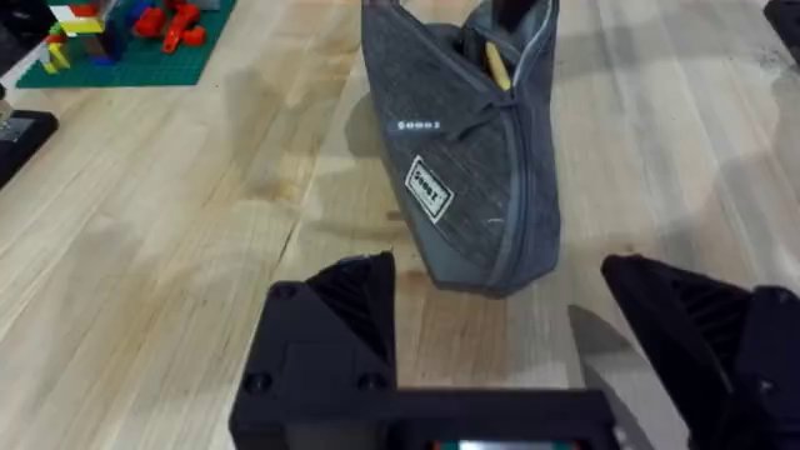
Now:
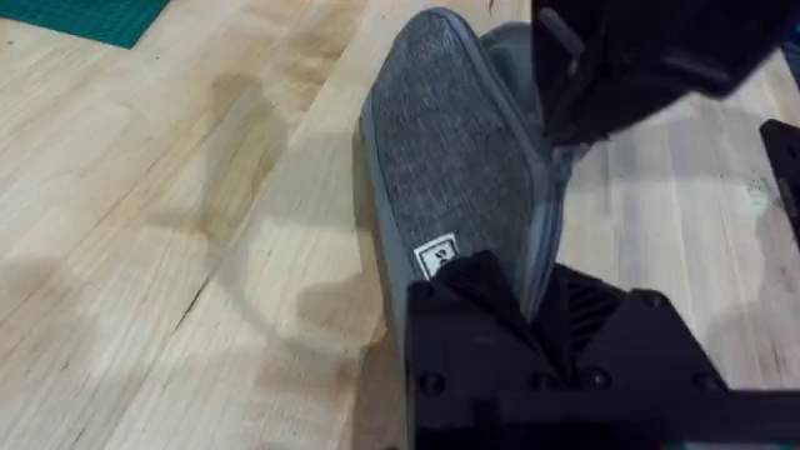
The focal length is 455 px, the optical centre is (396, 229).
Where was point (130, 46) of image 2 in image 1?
[195, 83]
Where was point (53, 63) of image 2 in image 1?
[143, 108]
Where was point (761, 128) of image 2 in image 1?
[765, 9]
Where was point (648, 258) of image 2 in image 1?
[667, 140]
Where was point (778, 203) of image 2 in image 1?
[793, 69]
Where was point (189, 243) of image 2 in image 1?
[272, 206]
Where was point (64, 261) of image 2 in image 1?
[186, 236]
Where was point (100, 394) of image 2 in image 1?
[234, 316]
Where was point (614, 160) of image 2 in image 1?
[619, 70]
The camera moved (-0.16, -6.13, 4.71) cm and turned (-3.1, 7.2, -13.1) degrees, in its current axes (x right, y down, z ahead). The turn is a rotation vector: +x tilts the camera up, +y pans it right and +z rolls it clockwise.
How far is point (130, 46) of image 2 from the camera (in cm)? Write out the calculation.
Same point in image 1: (195, 83)
Lens distortion: small
Without the rotation = (195, 83) rotated by (3.1, -7.2, 13.1) degrees = (163, -7)
Shift in y = -7 - 46 = -53 px
Pixels from centre = -7 - 229 = -236 px
Depth = (focal length * move down - pixels from centre * move ahead) / shift = (455 * (-6.13) - (-236) * 4.71) / (-53) = (-2789.15 - (-1111.56)) / (-53) = -1677.59 / (-53) = 31.7 cm
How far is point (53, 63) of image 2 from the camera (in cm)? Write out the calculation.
Same point in image 1: (143, 108)
Lens distortion: small
Without the rotation = (143, 108) rotated by (3.1, -7.2, 13.1) degrees = (98, 3)
Shift in y = 3 - 63 = -60 px
Pixels from centre = 3 - 229 = -226 px
Depth = (focal length * move down - pixels from centre * move ahead) / shift = (455 * (-6.13) - (-226) * 4.71) / (-60) = (-2789.15 - (-1064.46)) / (-60) = -1724.69 / (-60) = 28.7 cm
